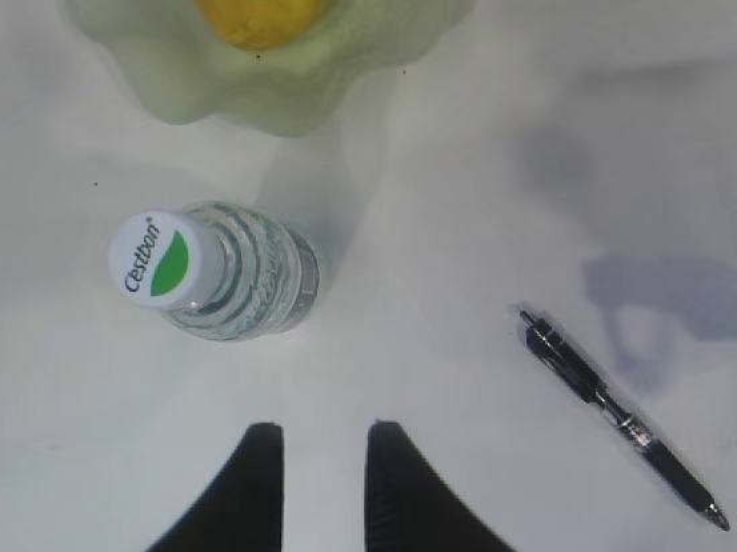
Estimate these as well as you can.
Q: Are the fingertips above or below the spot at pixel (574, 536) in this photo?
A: above
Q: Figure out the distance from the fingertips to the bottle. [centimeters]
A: 11.4 cm
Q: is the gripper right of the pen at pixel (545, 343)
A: no
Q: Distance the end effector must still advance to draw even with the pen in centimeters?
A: 21.6 cm
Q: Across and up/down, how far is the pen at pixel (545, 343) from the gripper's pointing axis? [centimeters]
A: right 12.0 cm, down 7.4 cm
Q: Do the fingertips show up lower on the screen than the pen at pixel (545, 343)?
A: yes
